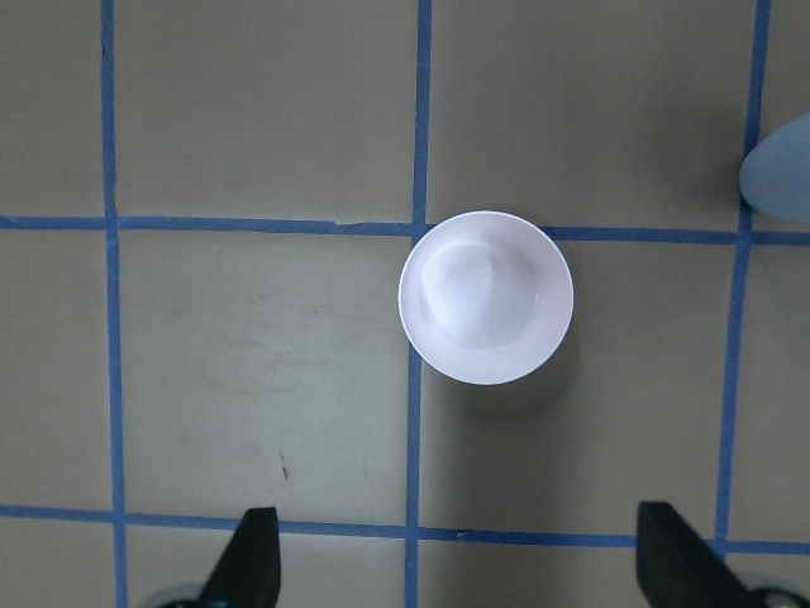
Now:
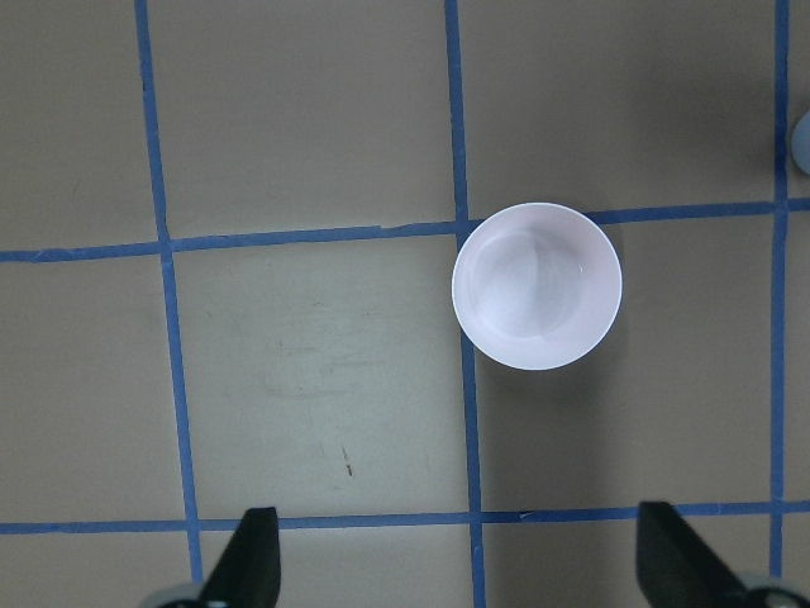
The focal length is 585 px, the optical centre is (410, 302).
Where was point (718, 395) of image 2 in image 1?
[667, 425]
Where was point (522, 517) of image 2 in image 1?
[459, 536]
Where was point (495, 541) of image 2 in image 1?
[431, 559]
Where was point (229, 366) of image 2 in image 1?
[168, 355]
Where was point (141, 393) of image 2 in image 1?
[74, 375]
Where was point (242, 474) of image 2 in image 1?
[173, 467]
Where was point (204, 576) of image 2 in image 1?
[125, 571]
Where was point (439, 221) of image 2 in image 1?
[396, 221]
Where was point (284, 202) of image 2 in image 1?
[238, 189]
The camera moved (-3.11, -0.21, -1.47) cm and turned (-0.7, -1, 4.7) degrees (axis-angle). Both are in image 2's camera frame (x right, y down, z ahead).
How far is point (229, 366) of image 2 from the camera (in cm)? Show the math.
Match in image 1: (168, 355)
Lens distortion: small
With the camera's turn undone = (168, 355) rotated by (0.7, 1, -4.7) degrees = (185, 367)
Disparity in x = 185 − 229 = -44 px
Pixels from centre = 185 − 410 = -225 px
Depth = (focal length × move right − pixels from centre × move ahead) ÷ disparity = (585 × (-3.11) − (-225) × (-1.47)) ÷ (-44) = (-1819.35 − 330.75) ÷ (-44) = -2150.1 ÷ (-44) = 48.9 cm
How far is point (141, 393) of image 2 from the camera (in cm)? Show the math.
Match in image 1: (74, 375)
Lens distortion: small
With the camera's turn undone = (74, 375) rotated by (0.7, 1, -4.7) degrees = (95, 394)
Disparity in x = 95 − 141 = -46 px
Pixels from centre = 95 − 410 = -315 px
Depth = (focal length × move right − pixels from centre × move ahead) ÷ disparity = (585 × (-3.11) − (-315) × (-1.47)) ÷ (-46) = (-1819.35 − 463.05) ÷ (-46) = -2282.4 ÷ (-46) = 49.6 cm
